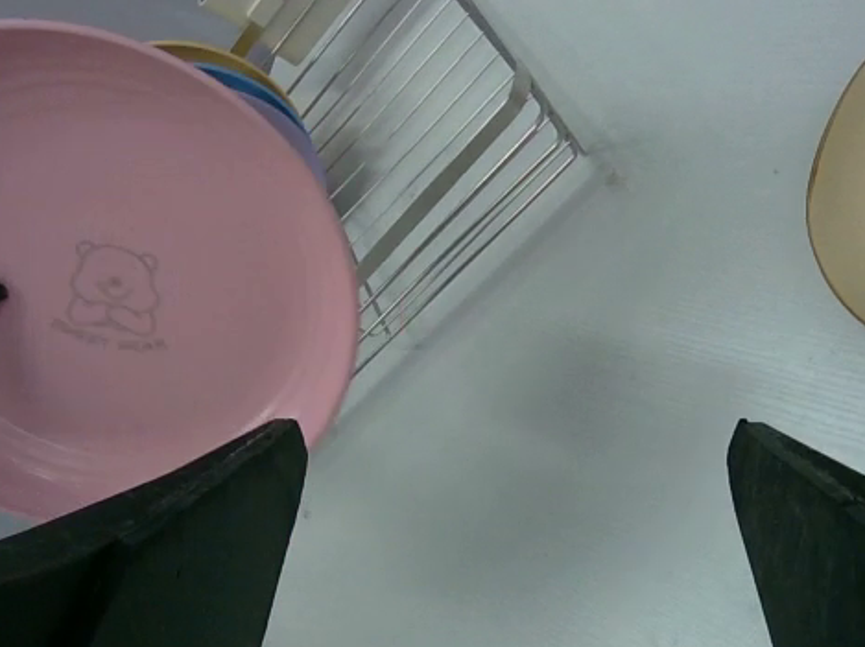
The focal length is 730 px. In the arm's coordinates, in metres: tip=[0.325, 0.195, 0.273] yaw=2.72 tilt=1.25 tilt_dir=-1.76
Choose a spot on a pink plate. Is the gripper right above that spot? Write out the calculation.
Pink plate: pixel (168, 247)
Spot straight below the gripper: (834, 512)
Gap right in the picture ≈ -0.168 m
Gap up in the picture ≈ 0.091 m
Picture right, in the arm's axes = (cos(yaw), sin(yaw)) = (cos(2.72), sin(2.72)) = (-0.912, 0.409)
Picture up, in the arm's axes = (-sin(yaw), cos(yaw)) = (-0.409, -0.912)
Move = gap right × picture right + gap up × picture up = -0.168 × (-0.912, 0.409) + 0.091 × (-0.409, -0.912) = (0.116, -0.152) m
Target = tip + move = (0.325, 0.195) + (0.116, -0.152) = (0.441, 0.043) m
Distance to move = √(0.116² + (-0.152)²) = 0.191 m
Lined up (within 0.02 m)? 0.191 ≥ 0.02, so no
